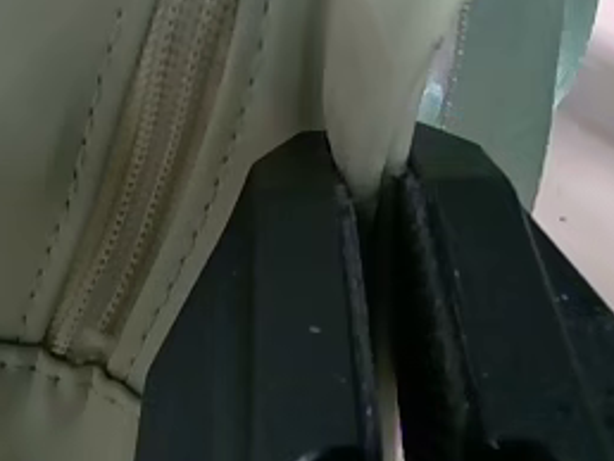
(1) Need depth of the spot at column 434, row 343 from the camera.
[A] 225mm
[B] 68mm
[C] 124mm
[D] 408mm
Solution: [B] 68mm
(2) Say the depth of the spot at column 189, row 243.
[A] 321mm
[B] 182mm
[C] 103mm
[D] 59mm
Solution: [C] 103mm
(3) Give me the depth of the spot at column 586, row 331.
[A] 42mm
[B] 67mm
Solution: [B] 67mm
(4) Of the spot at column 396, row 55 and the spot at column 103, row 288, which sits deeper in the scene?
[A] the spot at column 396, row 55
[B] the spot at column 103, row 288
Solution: [B] the spot at column 103, row 288
